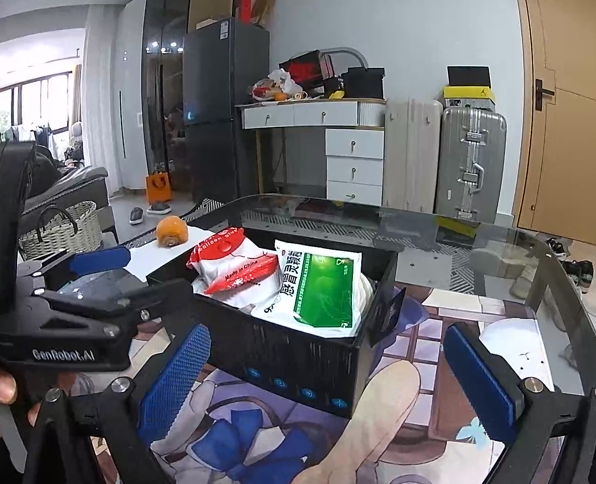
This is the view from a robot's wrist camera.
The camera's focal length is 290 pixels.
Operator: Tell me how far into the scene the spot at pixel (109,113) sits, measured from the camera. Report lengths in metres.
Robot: 2.485 m or so.
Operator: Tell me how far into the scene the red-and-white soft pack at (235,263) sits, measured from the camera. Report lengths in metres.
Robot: 0.213 m or so.
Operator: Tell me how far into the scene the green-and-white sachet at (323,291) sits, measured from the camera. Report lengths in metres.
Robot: 0.196 m or so.
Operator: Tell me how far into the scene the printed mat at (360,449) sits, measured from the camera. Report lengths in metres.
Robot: 0.133 m or so.
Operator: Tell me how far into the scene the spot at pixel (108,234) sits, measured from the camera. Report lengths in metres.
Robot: 1.531 m or so.
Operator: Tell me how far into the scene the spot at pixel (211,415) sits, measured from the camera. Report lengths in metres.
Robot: 0.159 m or so.
